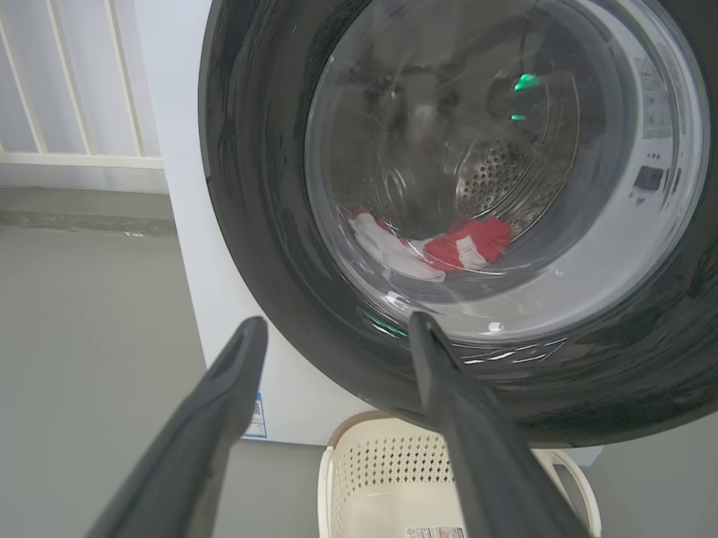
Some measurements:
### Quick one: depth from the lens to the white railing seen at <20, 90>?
36.5 inches.

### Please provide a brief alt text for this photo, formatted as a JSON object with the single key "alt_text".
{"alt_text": "A gripper in front of a front-loading washing machine, with red and white fabric visible through the round door and a laundry basket below."}

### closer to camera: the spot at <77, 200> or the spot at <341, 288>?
Going with the spot at <341, 288>.

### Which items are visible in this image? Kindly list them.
The image shows a front-loading washing machine, red and white fabric items, a cream basket, a white railing, a grey floor and two dark gripper fingers.

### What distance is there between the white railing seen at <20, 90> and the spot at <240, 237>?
Estimated: 43.5 inches.

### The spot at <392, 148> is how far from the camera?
It's 15.6 inches away.

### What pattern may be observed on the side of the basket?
The side of the basket has a pattern of small holes arranged in rows.

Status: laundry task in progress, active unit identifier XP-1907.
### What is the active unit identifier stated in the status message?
The active unit identifier is XP-1907.

